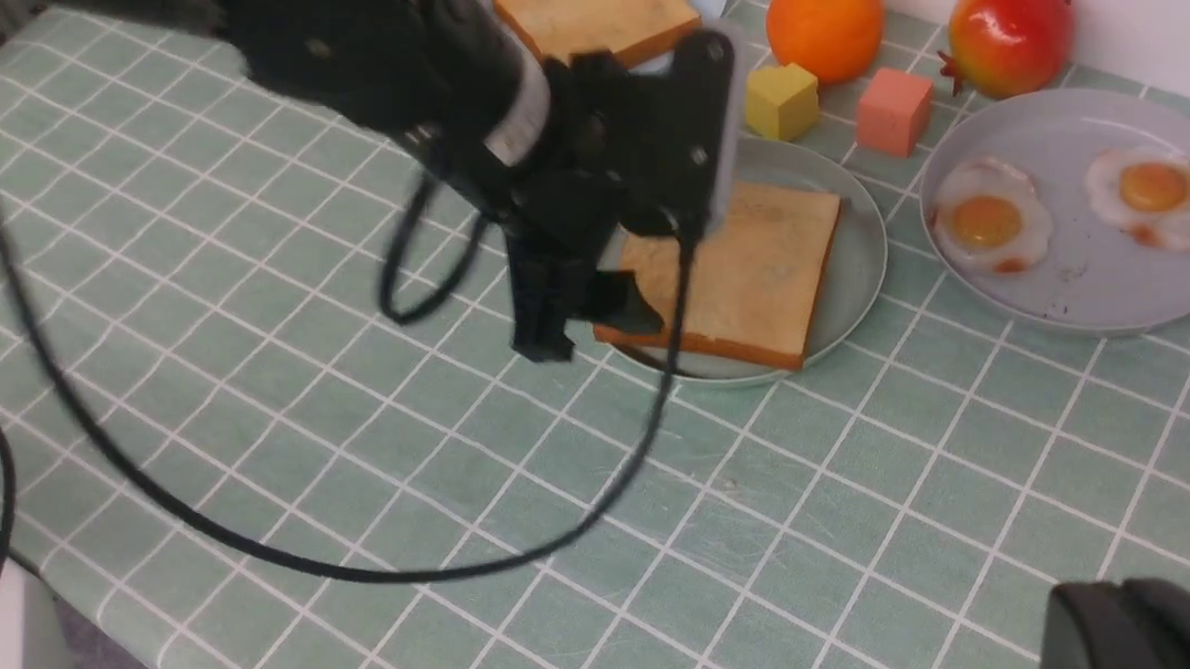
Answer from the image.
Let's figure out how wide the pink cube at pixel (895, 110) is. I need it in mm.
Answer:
48 millimetres.
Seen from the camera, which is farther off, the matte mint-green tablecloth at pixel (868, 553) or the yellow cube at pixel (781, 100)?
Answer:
The yellow cube.
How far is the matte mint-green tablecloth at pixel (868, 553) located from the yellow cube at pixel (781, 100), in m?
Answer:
0.297 metres.
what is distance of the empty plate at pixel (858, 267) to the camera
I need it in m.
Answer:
0.594 metres.
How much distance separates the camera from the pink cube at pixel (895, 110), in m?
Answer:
0.622 metres.
